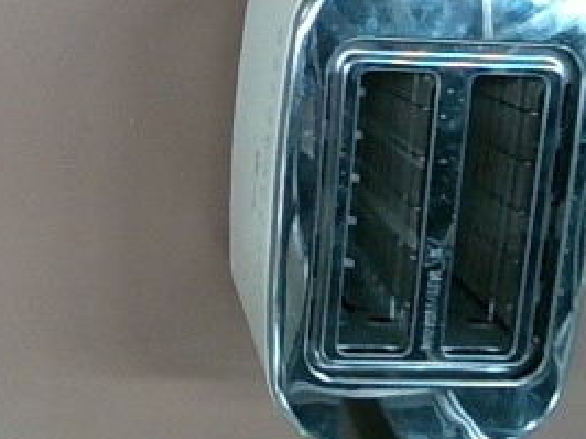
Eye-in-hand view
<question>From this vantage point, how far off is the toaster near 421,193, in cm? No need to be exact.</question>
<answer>about 42 centimeters</answer>
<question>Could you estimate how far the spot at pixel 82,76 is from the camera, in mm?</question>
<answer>about 539 millimeters</answer>
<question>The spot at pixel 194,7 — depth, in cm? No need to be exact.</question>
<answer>about 54 centimeters</answer>
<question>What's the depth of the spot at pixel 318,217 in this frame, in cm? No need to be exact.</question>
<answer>about 41 centimeters</answer>
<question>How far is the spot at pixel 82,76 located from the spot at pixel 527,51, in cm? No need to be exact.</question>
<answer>about 28 centimeters</answer>
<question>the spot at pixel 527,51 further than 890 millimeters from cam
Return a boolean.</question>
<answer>false</answer>
